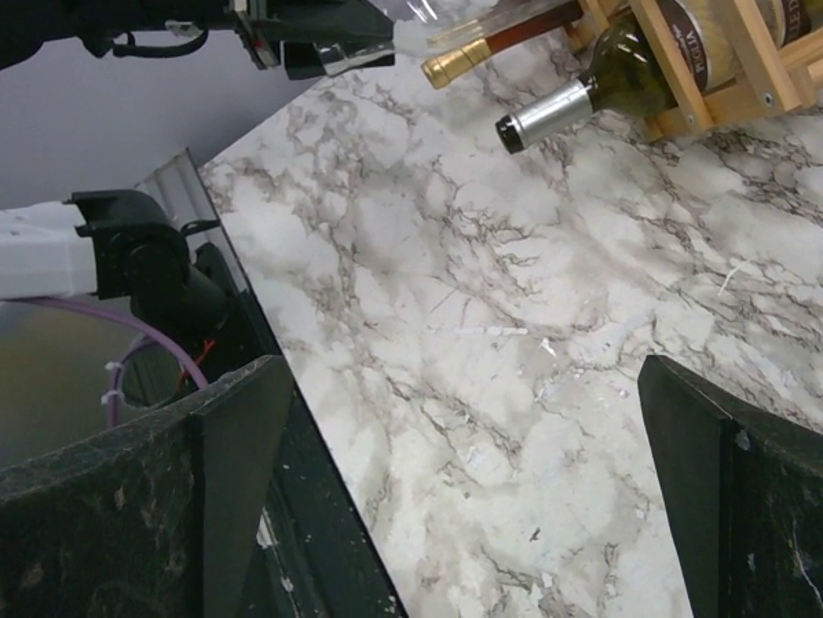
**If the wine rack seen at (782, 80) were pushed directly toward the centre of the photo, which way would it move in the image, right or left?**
left

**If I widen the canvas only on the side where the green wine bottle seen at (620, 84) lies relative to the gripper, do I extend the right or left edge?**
right

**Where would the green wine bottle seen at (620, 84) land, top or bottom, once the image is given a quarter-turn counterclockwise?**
top

